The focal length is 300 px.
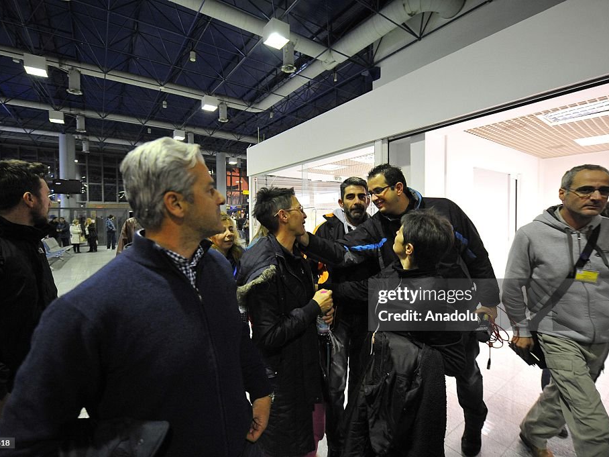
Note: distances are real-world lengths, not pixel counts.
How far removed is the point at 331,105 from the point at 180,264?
1354cm

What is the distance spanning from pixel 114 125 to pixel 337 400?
60.0ft

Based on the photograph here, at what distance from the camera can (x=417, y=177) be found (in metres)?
3.89

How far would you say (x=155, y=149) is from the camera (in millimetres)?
863

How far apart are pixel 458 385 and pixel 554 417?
679mm

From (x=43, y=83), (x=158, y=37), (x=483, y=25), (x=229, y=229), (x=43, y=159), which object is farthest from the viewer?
(x=43, y=159)

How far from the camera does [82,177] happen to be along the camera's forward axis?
59.5ft

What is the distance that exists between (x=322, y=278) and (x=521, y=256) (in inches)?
56.2

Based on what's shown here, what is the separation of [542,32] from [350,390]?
10.7ft

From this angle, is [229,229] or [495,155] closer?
[229,229]

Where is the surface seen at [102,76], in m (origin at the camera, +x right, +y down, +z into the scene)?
(-5.95, -4.47, 8.74)

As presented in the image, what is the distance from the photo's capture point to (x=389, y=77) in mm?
7723

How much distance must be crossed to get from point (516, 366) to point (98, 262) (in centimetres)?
1115

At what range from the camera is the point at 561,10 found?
2408mm

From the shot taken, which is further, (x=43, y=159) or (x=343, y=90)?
(x=43, y=159)

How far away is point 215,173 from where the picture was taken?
20566mm

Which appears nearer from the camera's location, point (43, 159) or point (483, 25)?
point (483, 25)

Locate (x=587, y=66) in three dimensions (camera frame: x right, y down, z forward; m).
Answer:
(2.14, -1.22, 2.29)

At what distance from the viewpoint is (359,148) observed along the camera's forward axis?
463 cm

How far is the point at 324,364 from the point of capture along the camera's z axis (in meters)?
2.00

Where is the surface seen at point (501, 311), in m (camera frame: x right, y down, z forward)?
(2.59, 1.10, 3.99)

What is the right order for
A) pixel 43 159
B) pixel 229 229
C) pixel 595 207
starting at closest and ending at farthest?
pixel 595 207 → pixel 229 229 → pixel 43 159

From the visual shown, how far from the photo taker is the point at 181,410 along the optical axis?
814mm
